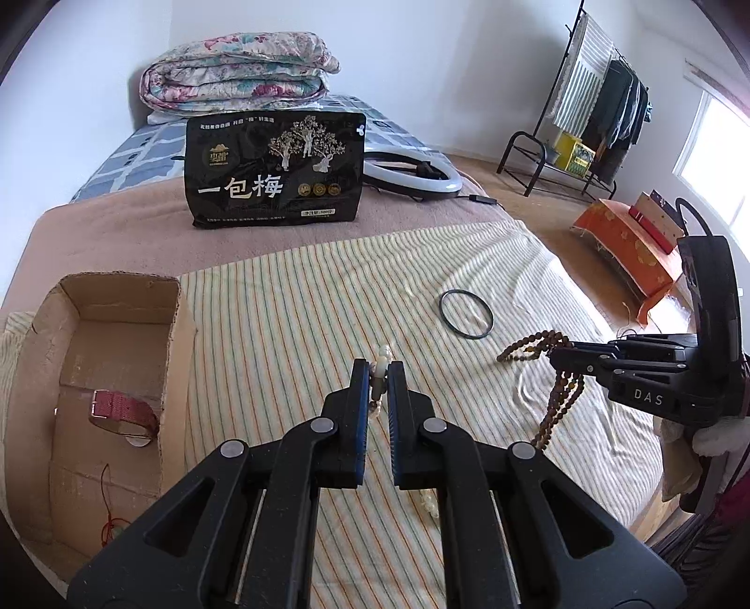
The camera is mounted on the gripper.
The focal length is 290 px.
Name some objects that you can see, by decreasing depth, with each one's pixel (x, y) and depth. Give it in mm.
1. yellow box: [575, 158], 1583 mm
2. white ring light: [442, 188], 480 mm
3. black snack bag: [276, 167], 324 mm

